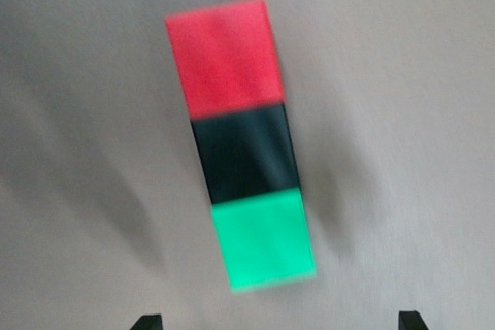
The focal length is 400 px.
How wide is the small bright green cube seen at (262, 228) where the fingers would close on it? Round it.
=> Maybe 3 centimeters.
